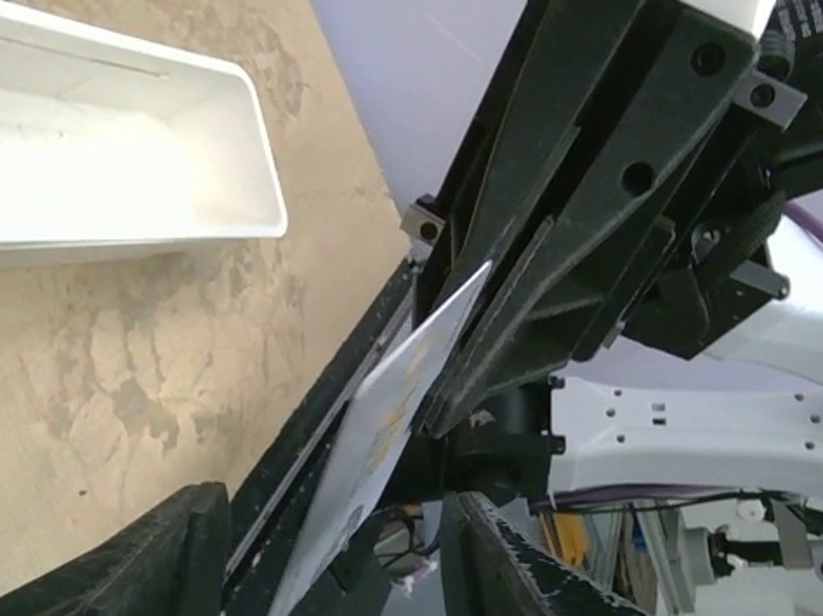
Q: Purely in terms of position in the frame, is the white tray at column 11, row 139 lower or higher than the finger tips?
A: In the frame, the white tray at column 11, row 139 appears higher than the finger tips.
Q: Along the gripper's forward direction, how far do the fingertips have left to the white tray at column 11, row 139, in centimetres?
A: Estimated 23.7 centimetres.
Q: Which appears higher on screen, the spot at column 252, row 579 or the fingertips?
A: The fingertips are higher in the image.
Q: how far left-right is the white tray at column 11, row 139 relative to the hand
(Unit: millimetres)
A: About 162 millimetres left, I think.
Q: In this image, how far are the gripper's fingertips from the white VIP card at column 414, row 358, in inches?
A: 1.3 inches.
